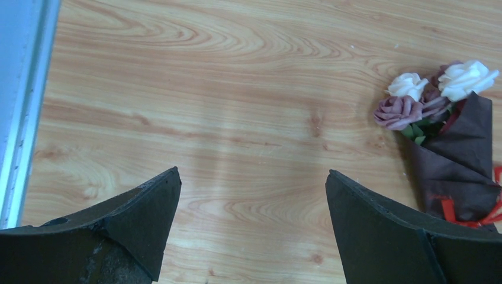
Along the gripper's pointing direction, the bouquet seen at (434, 109) lies ahead of the fingertips by 14.3cm.
For the fingers to line up with the bouquet seen at (434, 109), the hand should shift 21.5cm right.
